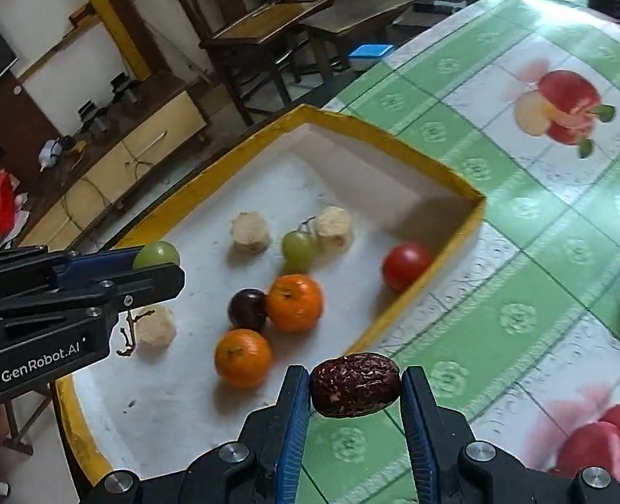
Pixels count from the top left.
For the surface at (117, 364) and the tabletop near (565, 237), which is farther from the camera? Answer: The surface at (117, 364) is farther.
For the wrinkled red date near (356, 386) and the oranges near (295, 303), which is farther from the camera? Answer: The oranges is farther.
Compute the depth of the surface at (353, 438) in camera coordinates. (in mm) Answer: 201mm, roughly.
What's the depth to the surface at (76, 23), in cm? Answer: Approximately 133.3cm.
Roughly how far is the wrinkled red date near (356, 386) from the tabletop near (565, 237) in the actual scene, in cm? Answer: About 20.5cm, straight-line.
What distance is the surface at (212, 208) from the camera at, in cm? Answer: The depth is 32.0cm.
